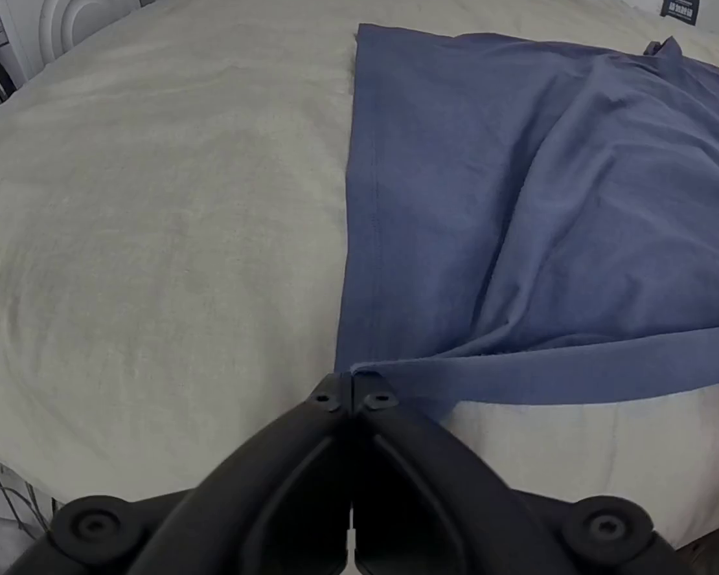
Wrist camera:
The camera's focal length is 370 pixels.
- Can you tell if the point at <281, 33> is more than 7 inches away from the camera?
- yep
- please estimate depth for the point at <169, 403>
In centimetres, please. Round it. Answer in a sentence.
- From the lens, the point at <169, 403> is about 16 centimetres away.
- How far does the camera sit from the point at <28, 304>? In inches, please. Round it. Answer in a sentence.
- The estimated depth of the point at <28, 304> from the camera is 7 inches.
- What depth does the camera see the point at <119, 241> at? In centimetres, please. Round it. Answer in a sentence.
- In camera coordinates, the point at <119, 241> has a depth of 21 centimetres.
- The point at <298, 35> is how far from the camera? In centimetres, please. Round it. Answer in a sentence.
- The point at <298, 35> lies at roughly 39 centimetres from the camera.
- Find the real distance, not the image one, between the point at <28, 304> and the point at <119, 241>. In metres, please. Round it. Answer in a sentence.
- The point at <119, 241> lies at a distance from the point at <28, 304> of about 0.08 metres.
